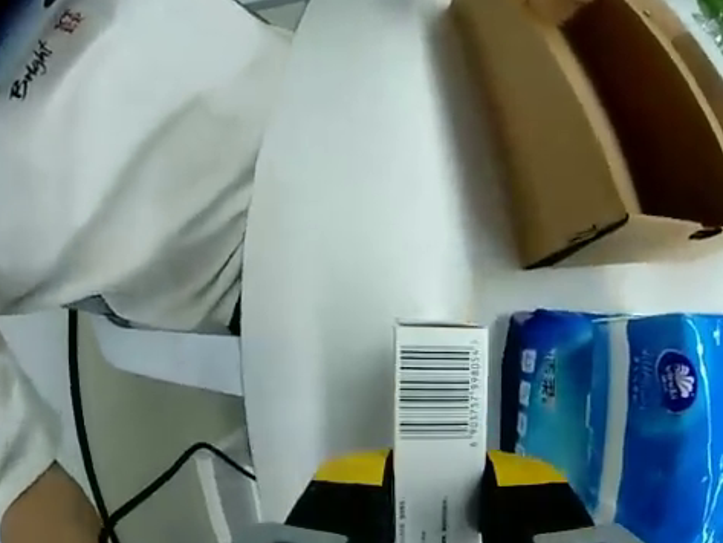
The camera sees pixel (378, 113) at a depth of 0.203 m.
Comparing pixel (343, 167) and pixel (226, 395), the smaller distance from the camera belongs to pixel (343, 167).
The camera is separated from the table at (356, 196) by 0.189 m.
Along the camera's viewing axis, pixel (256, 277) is 0.180 m out.
